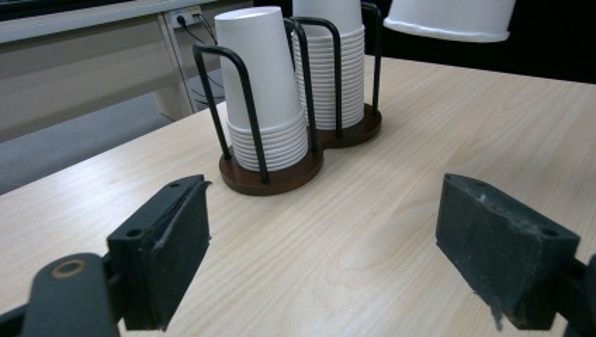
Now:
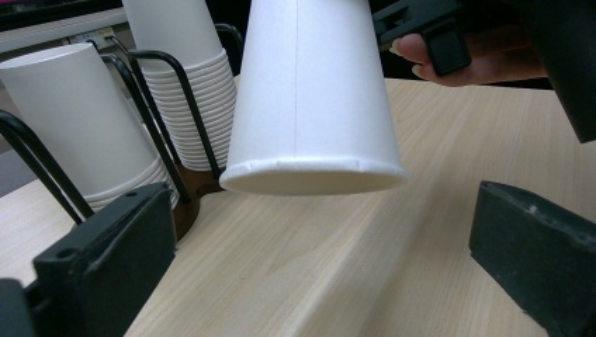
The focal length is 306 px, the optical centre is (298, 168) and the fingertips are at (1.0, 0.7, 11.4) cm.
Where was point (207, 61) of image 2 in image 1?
[352, 32]
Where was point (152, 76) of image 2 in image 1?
[310, 41]
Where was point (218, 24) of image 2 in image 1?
[363, 3]
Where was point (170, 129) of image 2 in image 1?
[313, 89]
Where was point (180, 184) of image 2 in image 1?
[316, 135]
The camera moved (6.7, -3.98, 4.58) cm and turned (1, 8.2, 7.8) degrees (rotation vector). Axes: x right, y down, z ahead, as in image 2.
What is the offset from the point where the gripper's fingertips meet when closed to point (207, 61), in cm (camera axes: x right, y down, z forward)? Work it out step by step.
Match in image 1: (352, 32)
Lens distortion: small
With the camera's turn undone = (352, 32) rotated by (-1, -8.2, -7.8) degrees = (289, 37)
Parallax in x = 289 − 207 = 82 px
Pixels from centre = 289 − 298 = -9 px
Depth = (focal length × move right − pixels from centre × move ahead) ÷ parallax = (306 × 6.7 − (-9) × 4.58) ÷ 82 = (2050.2 − (-41.22)) ÷ 82 = 2091.42 ÷ 82 = 25.5 cm
Right of the camera = (x − centre x) × depth ÷ focal length = (207 − 298) × 25.5 ÷ 306 = -7.6 cm
Down from the camera = (y − centre y) × depth ÷ focal length = (61 − 168) × 25.5 ÷ 306 = -8.9 cm
Offset = (right, down, depth) − fingertips = (-7.6, -8.9, 25.5) − (1.0, 0.7, 11.4) = (-8.6, -9.6, 14.1) cm
Is that point where the fingertips would close? no
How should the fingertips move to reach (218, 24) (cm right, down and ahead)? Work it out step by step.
Match in image 1: (363, 3)
Lens distortion: small
With the camera's turn undone = (363, 3) rotated by (-1, -8.2, -7.8) degrees = (296, 8)
Parallax in x = 296 − 218 = 78 px
Pixels from centre = 296 − 298 = -2 px
Depth = (focal length × move right − pixels from centre × move ahead) ÷ parallax = (306 × 6.7 − (-2) × 4.58) ÷ 78 = (2050.2 − (-9.16)) ÷ 78 = 2059.36 ÷ 78 = 26.4 cm
Right of the camera ≈ -6.9 cm
Down from the camera ≈ -12.6 cm
Offset = (right, down, depth) − fingertips = (-6.9, -12.6, 26.4) − (1.0, 0.7, 11.4) = (-7.9, -13.3, 15.0) cm
Is that point where the fingertips would close? no
